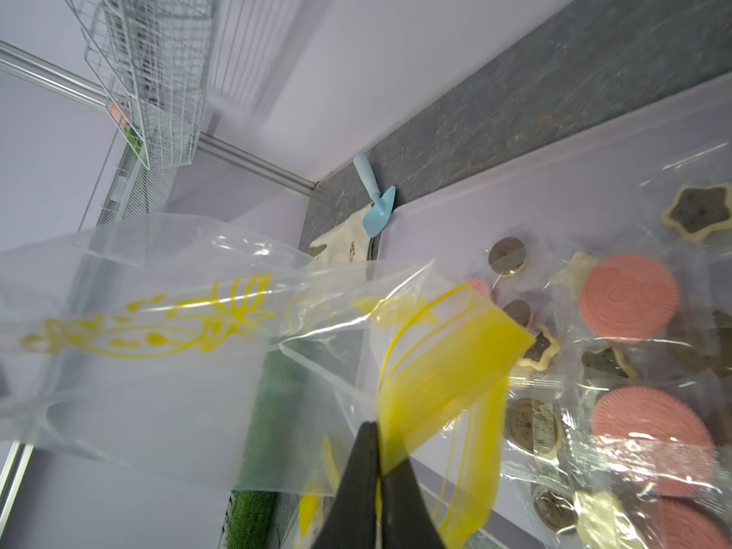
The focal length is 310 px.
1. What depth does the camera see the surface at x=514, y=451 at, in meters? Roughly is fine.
0.22 meters
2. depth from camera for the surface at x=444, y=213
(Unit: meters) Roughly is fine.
0.33 meters
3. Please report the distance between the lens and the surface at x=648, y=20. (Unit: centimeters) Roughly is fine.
21 centimeters
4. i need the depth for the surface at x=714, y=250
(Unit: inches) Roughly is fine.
6 inches
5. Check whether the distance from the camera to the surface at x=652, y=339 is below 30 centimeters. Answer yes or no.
Yes
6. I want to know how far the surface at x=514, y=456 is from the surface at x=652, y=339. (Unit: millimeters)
116 millimeters
